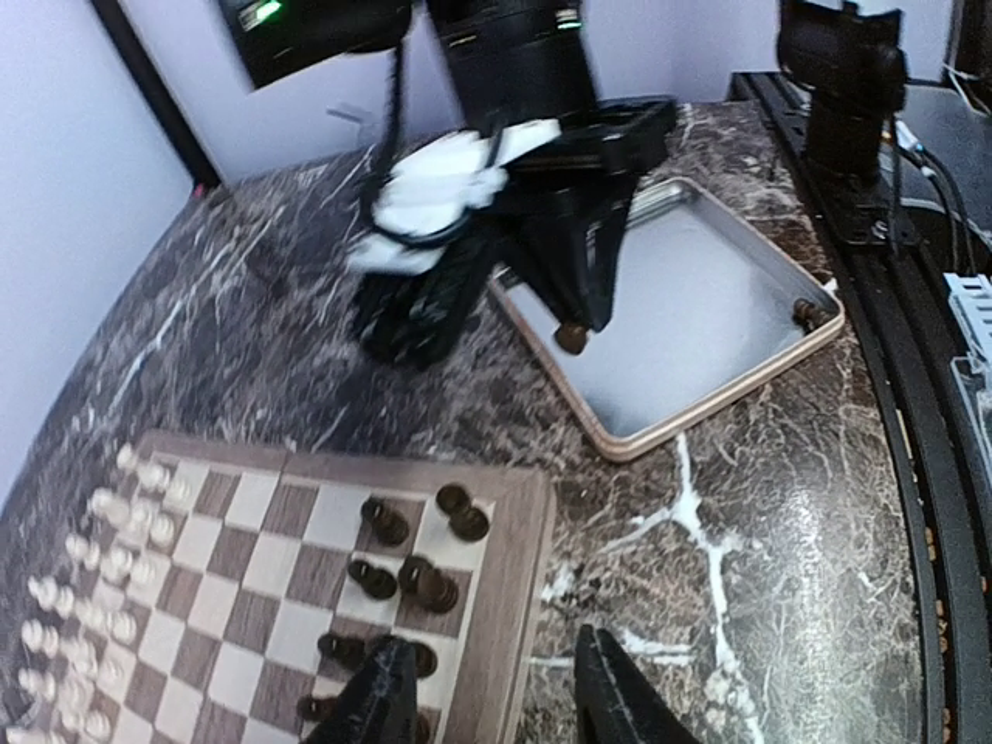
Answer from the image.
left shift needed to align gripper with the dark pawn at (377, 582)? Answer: yes
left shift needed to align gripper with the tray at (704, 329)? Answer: no
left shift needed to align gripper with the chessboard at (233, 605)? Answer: yes
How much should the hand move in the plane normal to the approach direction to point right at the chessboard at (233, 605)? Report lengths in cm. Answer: left by 13, down by 11
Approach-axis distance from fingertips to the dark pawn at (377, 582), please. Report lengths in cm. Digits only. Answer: 9
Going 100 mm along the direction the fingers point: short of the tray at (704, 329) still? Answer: yes
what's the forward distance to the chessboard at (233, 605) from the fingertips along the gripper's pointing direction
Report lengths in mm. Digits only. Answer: 99
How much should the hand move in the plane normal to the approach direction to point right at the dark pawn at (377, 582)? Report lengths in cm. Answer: left by 5, down by 8
